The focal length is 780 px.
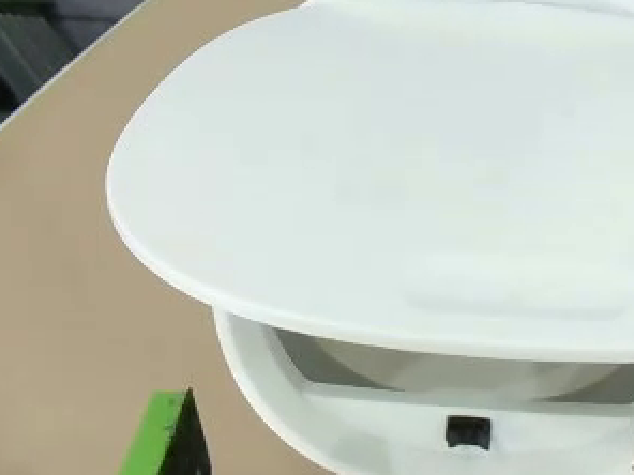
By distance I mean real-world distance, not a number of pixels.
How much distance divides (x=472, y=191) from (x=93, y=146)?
0.270 m

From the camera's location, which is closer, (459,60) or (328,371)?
(459,60)

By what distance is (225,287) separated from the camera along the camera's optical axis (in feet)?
0.259

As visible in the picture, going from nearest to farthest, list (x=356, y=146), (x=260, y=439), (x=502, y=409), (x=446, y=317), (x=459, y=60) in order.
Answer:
(x=446, y=317)
(x=356, y=146)
(x=459, y=60)
(x=502, y=409)
(x=260, y=439)

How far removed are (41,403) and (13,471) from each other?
55mm

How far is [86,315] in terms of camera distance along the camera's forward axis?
358 mm

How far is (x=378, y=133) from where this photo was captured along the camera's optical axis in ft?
0.347

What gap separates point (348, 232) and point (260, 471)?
0.300 meters

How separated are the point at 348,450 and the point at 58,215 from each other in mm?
206

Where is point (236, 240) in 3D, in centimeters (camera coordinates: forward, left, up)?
(8.6, 0.9, 0.0)

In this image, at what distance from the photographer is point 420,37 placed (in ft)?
0.446

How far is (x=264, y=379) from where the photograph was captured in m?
0.197

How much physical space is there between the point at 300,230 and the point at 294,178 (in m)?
0.012

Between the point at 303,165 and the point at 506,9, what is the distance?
7.3cm

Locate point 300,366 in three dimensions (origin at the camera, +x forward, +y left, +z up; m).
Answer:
(0.204, 0.005, -0.034)

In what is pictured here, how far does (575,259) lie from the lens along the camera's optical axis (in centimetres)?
8.2

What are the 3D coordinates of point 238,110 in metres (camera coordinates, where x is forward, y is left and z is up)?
(0.114, 0.012, 0.019)

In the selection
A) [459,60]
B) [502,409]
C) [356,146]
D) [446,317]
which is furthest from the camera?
[502,409]

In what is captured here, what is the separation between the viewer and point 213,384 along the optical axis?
13.95 inches

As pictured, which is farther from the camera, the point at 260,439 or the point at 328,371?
the point at 260,439

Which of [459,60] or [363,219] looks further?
[459,60]

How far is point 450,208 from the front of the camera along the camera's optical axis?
0.295 feet

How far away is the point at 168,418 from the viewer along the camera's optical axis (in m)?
0.130
